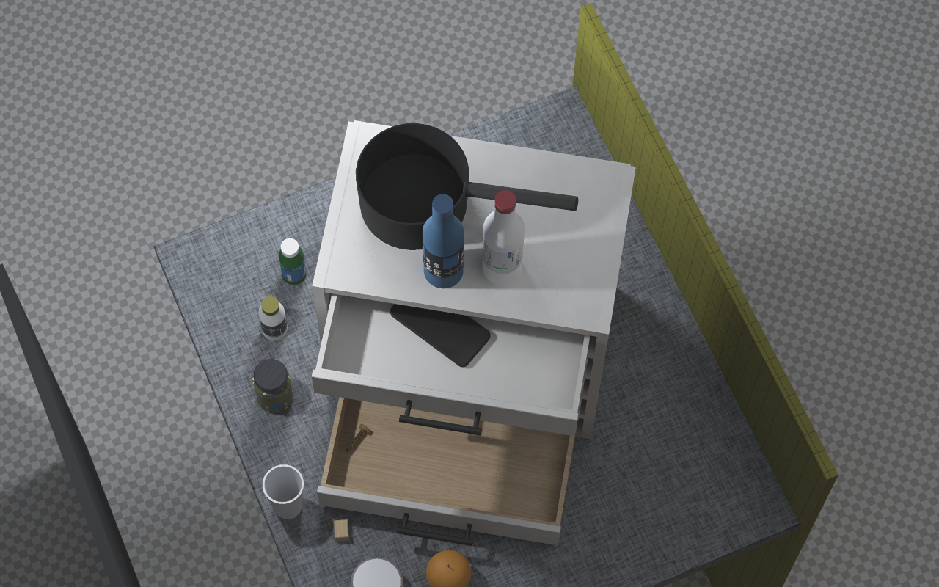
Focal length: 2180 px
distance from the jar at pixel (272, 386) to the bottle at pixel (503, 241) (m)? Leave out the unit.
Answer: 0.63
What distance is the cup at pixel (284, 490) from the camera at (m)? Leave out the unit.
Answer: 3.62
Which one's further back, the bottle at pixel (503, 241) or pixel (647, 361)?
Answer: pixel (647, 361)
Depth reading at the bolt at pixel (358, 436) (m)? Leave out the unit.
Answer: 3.64
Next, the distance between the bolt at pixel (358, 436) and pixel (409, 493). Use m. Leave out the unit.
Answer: 0.13
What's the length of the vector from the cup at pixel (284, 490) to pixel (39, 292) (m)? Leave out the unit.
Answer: 1.25
